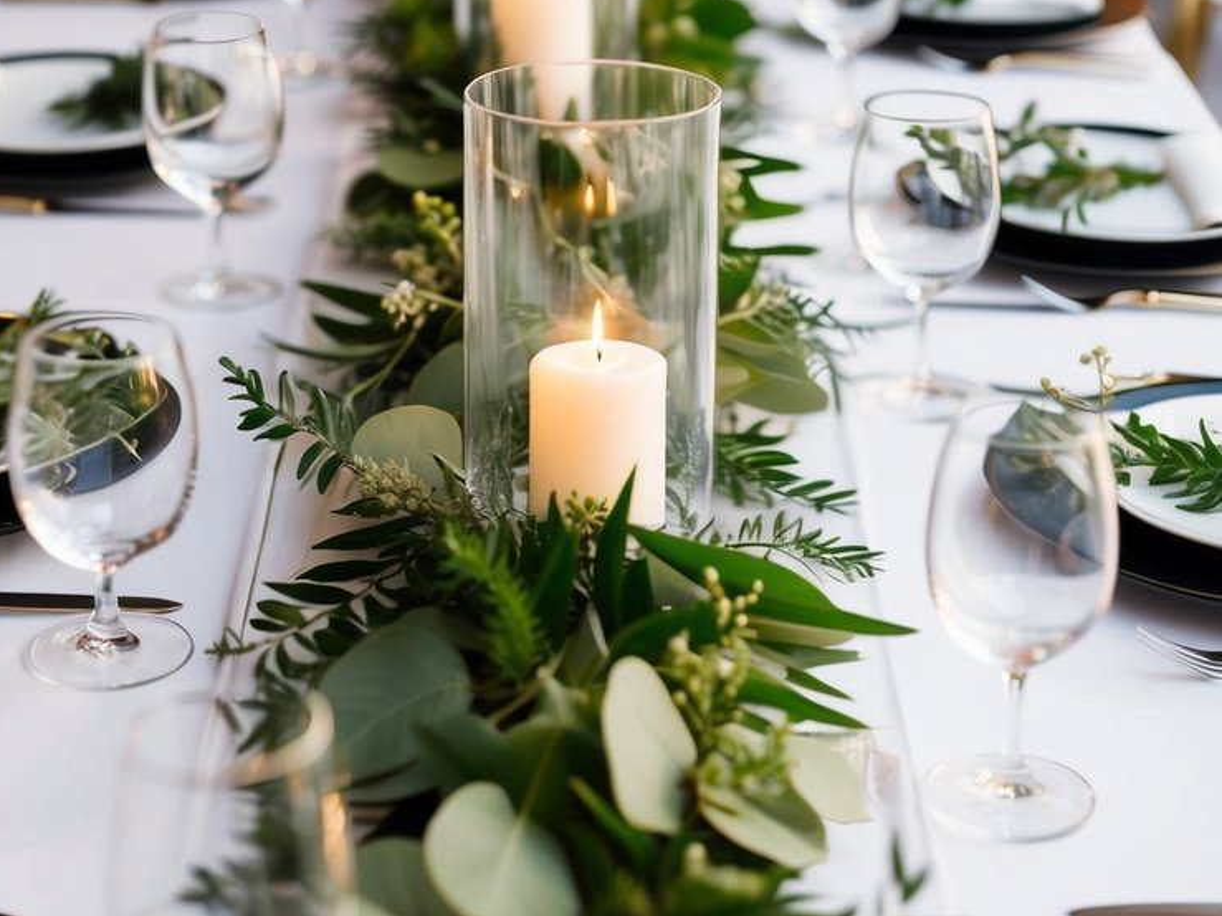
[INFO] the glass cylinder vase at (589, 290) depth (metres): 1.96
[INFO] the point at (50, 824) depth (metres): 1.86
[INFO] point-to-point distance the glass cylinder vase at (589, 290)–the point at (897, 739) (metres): 0.31
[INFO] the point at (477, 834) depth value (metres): 1.75
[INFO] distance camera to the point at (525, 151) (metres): 1.93
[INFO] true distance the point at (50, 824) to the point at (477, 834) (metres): 0.26
